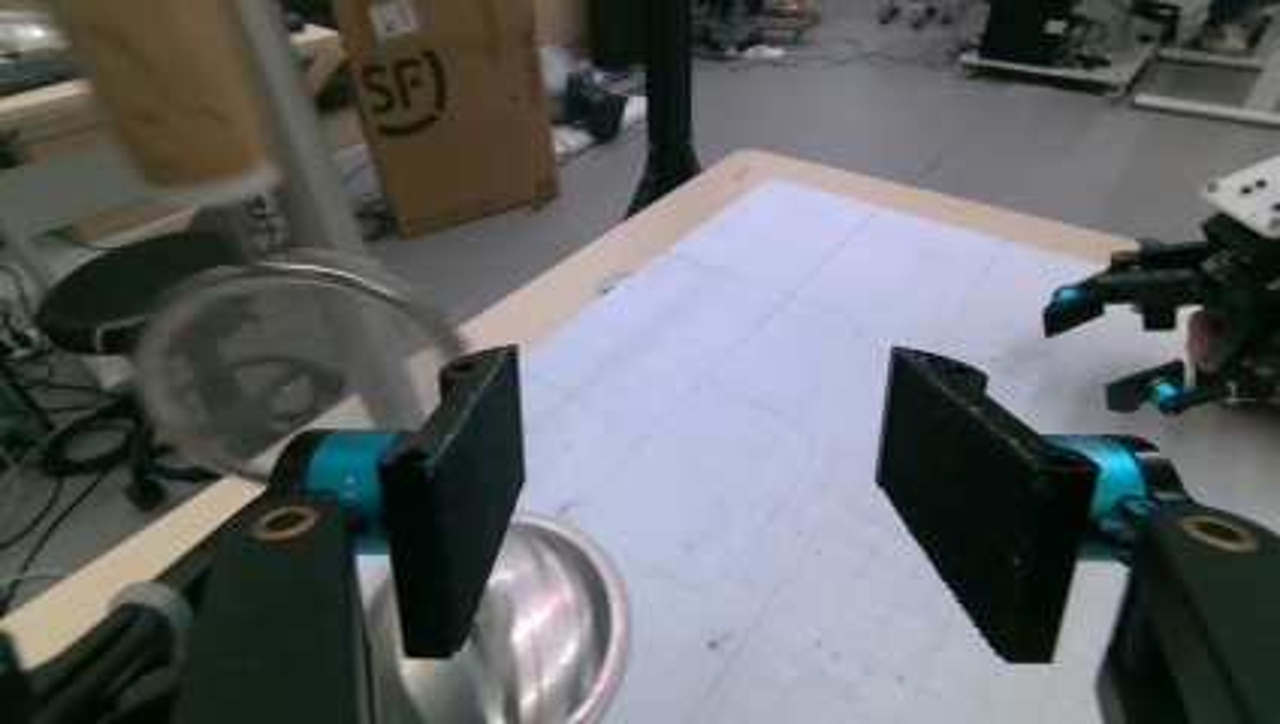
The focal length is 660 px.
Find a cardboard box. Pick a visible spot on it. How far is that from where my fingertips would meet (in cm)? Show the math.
Where the fingertips would meet: at (696, 405), depth ≈ 11.4 cm
Cardboard box: at (442, 52), depth ≈ 174.1 cm
Ahead = object depth - fingertip depth = 174.1 - 11.4 = 162.7 cm
Right of the fingertips ≈ -53.9 cm
Down from the fingertips ≈ -83.4 cm
Distance = sqrt(ahead^2 + right^2 + down^2) = sqrt(162.7^2 + (-53.9)^2 + (-83.4)^2) = 190.6 cm
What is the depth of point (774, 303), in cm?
55.1
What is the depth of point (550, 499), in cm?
40.0
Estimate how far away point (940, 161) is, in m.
2.325
